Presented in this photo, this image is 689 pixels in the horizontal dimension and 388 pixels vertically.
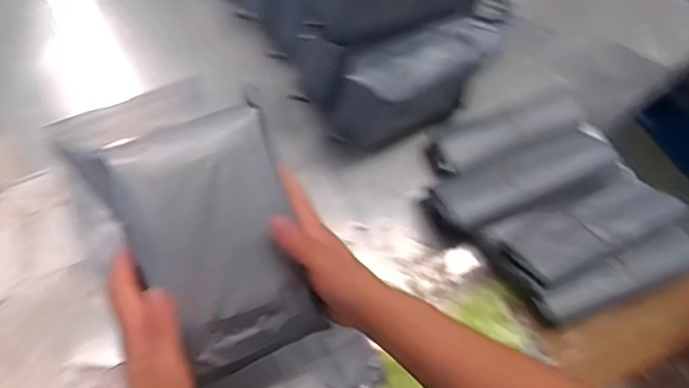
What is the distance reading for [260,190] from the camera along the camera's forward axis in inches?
17.59

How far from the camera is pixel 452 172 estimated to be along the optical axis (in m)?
0.71

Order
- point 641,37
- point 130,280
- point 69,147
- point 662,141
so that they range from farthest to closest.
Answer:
point 662,141
point 641,37
point 69,147
point 130,280

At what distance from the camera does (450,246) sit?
698mm

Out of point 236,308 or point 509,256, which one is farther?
point 509,256

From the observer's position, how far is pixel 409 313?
462mm

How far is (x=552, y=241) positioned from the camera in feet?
2.08

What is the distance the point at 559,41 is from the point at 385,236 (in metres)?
0.44

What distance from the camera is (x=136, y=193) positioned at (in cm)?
40.9

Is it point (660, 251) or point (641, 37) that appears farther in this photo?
point (641, 37)

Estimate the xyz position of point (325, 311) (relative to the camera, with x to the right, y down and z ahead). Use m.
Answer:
(-0.017, 0.094, 0.468)

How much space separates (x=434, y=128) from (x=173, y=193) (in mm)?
422

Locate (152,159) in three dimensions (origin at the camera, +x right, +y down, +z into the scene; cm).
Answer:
(-14.2, -2.6, 41.1)

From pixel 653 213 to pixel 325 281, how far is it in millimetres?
453

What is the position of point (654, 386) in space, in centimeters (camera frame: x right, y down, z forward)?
(39.5, 24.7, 79.7)

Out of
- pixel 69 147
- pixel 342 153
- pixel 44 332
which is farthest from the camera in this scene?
pixel 342 153

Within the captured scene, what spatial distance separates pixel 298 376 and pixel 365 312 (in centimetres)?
17.8

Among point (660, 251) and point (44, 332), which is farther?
point (660, 251)

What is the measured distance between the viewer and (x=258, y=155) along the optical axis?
44.7 cm

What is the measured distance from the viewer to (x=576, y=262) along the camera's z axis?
632 millimetres

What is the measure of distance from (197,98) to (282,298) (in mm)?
357

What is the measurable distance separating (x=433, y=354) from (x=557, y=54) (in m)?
0.63

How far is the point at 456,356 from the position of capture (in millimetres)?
455
